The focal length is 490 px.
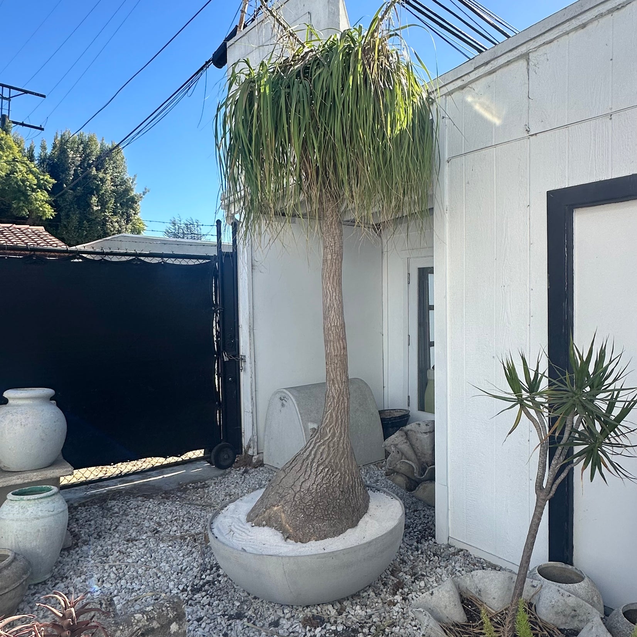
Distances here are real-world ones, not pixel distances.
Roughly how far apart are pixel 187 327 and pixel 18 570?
2.40 meters

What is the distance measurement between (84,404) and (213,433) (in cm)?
118

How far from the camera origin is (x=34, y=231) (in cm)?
1244

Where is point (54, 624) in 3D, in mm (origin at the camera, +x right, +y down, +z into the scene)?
(-625, 726, 1149)

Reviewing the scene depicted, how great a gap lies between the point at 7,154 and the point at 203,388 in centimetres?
1681

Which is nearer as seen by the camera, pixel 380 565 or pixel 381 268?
pixel 380 565

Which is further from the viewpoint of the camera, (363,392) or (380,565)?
(363,392)

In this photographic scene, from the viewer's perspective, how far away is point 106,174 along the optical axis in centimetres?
1919

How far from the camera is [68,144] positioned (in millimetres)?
19016

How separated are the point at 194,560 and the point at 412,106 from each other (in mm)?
2814

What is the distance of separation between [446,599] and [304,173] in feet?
6.64

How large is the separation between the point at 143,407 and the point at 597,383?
359 cm

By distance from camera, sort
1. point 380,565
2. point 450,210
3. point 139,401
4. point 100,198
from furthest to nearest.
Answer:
1. point 100,198
2. point 139,401
3. point 450,210
4. point 380,565

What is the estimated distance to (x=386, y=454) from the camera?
14.9 feet

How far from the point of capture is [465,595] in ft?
6.15

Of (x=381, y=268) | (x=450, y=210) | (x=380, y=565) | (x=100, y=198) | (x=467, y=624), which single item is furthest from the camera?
(x=100, y=198)

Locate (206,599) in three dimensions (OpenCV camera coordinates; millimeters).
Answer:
(-568, 1431, 2469)

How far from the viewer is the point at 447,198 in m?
2.90

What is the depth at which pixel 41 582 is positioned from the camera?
268cm

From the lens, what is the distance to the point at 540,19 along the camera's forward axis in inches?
95.5

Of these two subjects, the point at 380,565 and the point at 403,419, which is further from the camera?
the point at 403,419

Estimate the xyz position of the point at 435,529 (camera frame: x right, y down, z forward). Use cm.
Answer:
(76, 137, 314)

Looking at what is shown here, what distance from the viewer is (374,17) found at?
2.29 meters
